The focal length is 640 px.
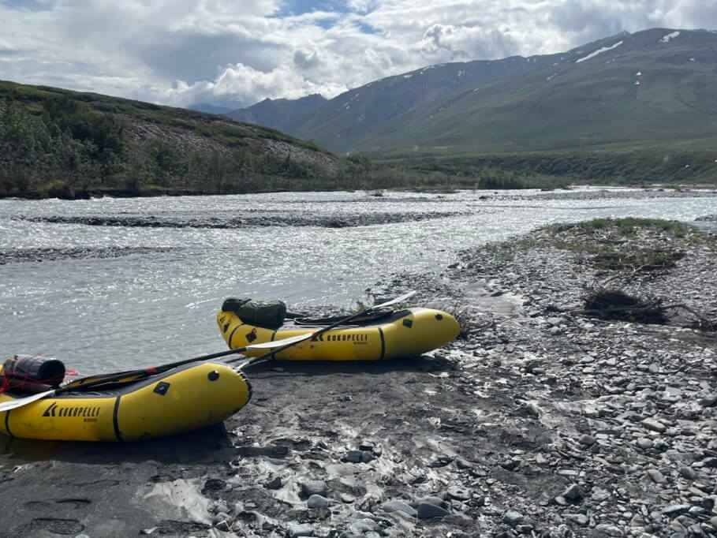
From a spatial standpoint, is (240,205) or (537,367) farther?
(240,205)

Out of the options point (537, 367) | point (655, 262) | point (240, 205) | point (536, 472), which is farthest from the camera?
point (240, 205)

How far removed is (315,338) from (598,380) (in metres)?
4.72

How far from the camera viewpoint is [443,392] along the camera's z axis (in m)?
9.47

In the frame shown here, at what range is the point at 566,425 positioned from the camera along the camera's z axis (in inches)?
311

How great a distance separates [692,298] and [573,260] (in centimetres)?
673

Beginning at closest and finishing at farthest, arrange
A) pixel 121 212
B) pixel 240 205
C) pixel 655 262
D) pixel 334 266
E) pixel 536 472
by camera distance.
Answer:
pixel 536 472, pixel 655 262, pixel 334 266, pixel 121 212, pixel 240 205

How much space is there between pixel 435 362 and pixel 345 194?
57.6m

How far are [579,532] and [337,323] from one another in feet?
21.4

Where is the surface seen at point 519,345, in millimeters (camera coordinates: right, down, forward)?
(2956, 1413, 11708)

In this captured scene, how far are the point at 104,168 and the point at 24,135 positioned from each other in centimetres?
751

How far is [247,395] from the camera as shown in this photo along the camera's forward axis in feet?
26.8

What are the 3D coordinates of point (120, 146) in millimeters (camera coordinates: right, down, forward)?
(-27652, -14237, 73493)

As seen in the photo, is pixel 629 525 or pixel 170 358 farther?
pixel 170 358

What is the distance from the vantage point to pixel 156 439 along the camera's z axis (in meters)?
7.92

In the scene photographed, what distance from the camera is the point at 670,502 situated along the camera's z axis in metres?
6.06

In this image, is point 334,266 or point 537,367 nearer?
point 537,367

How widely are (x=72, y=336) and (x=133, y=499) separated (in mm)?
7777

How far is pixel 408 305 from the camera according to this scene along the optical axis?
13956 mm

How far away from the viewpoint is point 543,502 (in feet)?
20.4

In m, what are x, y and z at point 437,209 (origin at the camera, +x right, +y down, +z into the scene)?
(6.06, -4.58, 48.93)

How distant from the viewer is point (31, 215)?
3418cm

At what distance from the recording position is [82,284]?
18659 millimetres
